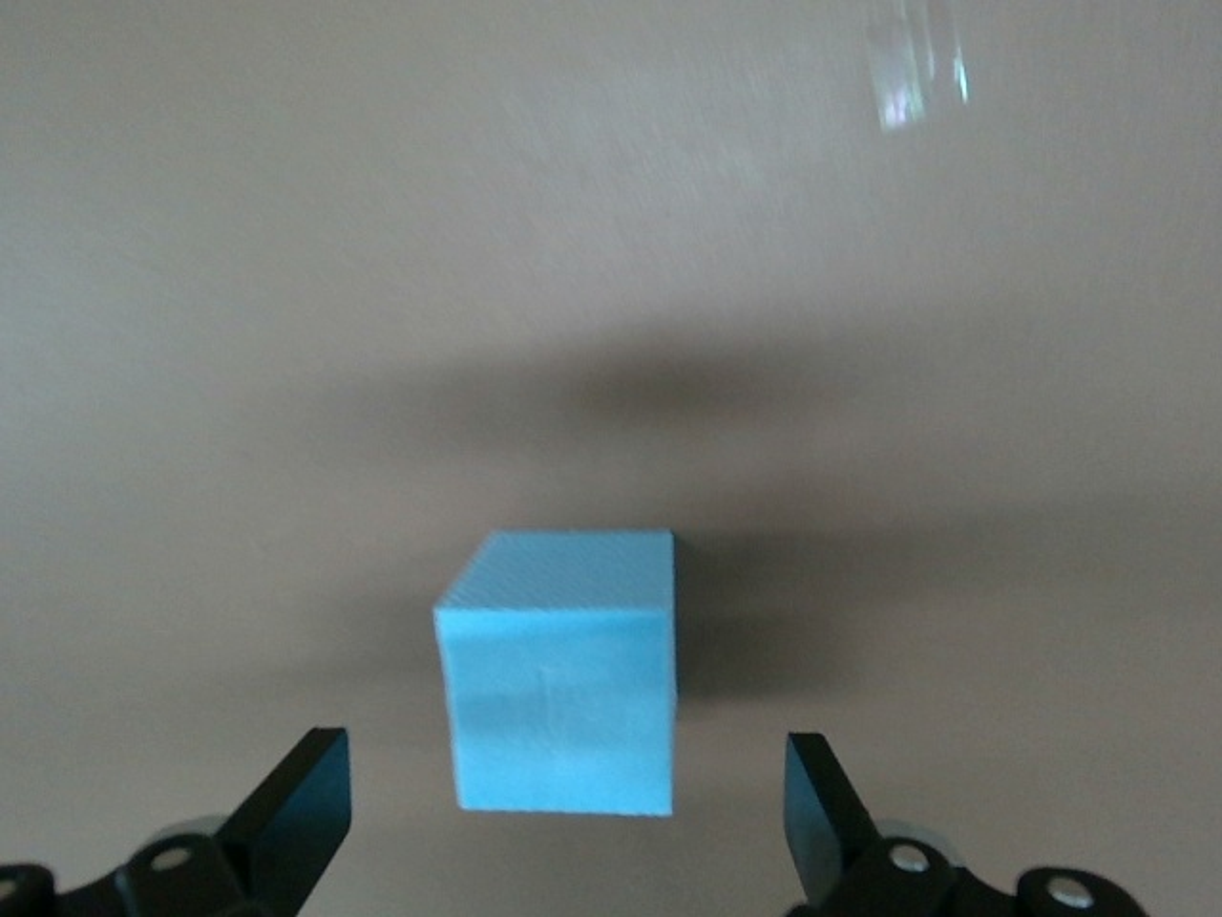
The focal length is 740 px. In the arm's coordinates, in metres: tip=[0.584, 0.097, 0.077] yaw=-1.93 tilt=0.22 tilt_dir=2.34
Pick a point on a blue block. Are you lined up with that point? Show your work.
Blue block: at (558, 671)
Going straight down, the gripper lands at: (584, 685)
Error right in the picture ≈ -0.007 m
Error up in the picture ≈ 0.004 m
Picture right, in the arm's axes = (cos(yaw), sin(yaw)) = (cos(-1.93), sin(-1.93)) = (-0.352, -0.936)
Picture up, in the arm's axes = (-sin(yaw), cos(yaw)) = (0.936, -0.352)
Move = error right · picture right + error up · picture up = -0.007 · (-0.352, -0.936) + 0.004 · (0.936, -0.352) = (0.006, 0.005) m
Target = tip + move = (0.584, 0.097) + (0.006, 0.005) = (0.590, 0.102) m
Length of the move = √(0.006² + 0.005²) = 0.008 m
Lined up (within 0.02 m)? 0.008 < 0.02, so yes
